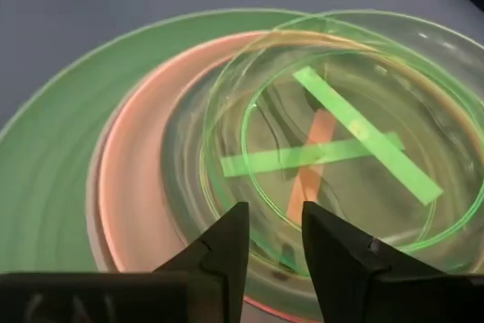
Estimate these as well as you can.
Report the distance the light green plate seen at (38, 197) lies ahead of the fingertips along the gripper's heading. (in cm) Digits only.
2.6

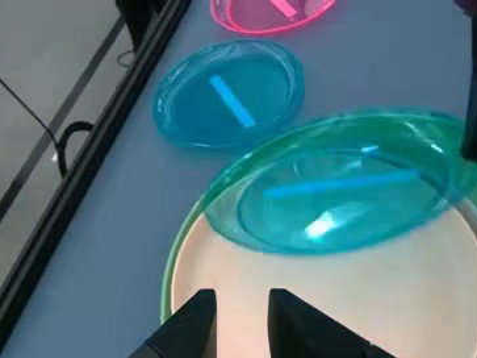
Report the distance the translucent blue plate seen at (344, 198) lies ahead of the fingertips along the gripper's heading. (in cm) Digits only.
18.7

